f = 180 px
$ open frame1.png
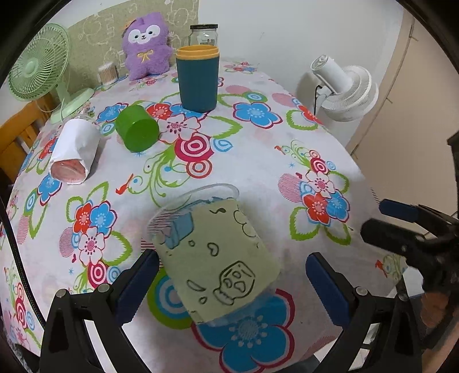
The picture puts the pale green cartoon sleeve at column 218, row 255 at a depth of 8.5 cm.
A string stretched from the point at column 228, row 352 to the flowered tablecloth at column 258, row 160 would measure 20.2 cm.
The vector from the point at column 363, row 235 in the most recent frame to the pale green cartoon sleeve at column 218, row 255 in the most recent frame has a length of 10.6 cm.
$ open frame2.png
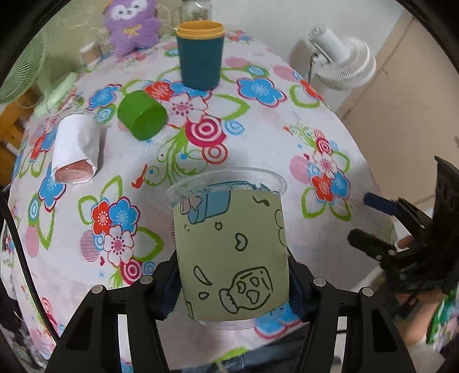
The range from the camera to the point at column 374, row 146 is 81.9 cm.
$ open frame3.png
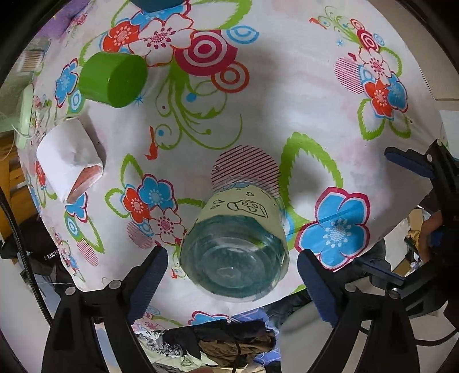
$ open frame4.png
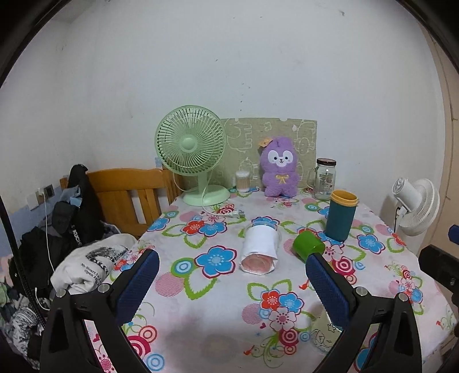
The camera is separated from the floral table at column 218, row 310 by 22.9 cm.
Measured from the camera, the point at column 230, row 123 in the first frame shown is 24.3 cm away.
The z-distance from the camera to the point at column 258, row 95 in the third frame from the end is 24.0 cm.
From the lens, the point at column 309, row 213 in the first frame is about 17.4 cm away.
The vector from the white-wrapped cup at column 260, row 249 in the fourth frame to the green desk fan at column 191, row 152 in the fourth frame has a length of 33.6 cm.
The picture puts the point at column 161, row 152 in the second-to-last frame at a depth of 14.5 cm.
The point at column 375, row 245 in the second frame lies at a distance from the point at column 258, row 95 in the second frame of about 25.6 cm.
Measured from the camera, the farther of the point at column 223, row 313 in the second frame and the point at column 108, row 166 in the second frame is the point at column 108, row 166 in the second frame.
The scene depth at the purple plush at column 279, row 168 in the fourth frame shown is 58.8 cm.
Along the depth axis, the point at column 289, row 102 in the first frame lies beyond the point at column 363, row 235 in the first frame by 20.2 cm.
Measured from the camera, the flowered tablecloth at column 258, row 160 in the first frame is 20.7 cm away.
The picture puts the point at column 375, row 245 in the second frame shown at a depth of 11.4 cm.
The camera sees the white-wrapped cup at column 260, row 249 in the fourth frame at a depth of 27.5 cm.
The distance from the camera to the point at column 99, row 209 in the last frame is 78.9 cm.
